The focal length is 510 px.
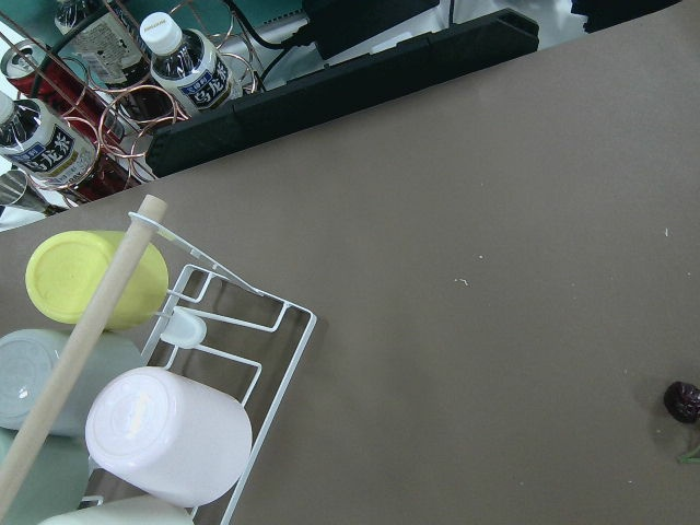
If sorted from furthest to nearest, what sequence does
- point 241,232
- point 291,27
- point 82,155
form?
1. point 291,27
2. point 82,155
3. point 241,232

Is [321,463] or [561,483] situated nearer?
[561,483]

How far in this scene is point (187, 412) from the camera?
27.6 cm

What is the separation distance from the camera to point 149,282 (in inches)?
14.13

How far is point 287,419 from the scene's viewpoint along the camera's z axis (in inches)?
16.27

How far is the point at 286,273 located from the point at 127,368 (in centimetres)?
15.4

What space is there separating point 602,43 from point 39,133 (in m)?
0.523

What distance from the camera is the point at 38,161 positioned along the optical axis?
1.553 feet

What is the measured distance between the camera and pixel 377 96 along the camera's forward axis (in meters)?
0.484

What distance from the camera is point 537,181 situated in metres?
0.440

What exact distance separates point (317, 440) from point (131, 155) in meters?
0.331

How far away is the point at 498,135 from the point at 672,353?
0.747 feet

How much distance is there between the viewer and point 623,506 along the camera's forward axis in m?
0.354

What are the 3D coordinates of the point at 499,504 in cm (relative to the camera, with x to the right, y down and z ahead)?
(10.8, 17.3, 36.8)

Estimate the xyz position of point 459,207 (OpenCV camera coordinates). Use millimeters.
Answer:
(95, -51, 445)

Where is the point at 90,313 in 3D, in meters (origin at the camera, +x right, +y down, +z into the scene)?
(-0.143, 0.026, 0.279)

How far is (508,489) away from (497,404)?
0.060m

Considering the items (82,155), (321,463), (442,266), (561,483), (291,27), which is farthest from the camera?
(291,27)

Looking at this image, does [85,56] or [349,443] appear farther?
[85,56]

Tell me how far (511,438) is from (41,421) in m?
0.308

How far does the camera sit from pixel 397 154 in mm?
472

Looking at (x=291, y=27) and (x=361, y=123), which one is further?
(x=291, y=27)

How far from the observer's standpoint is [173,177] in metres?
0.505
